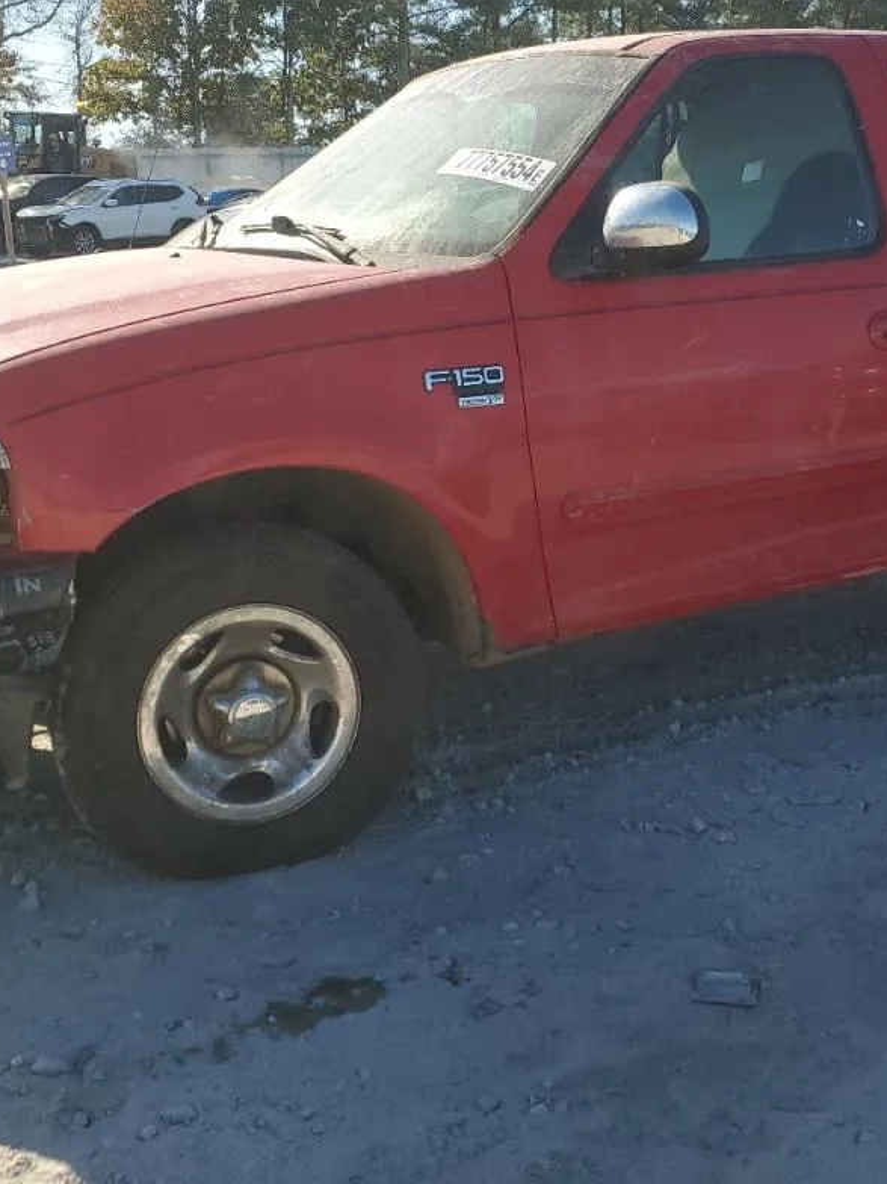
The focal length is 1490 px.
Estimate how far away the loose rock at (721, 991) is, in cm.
310.9
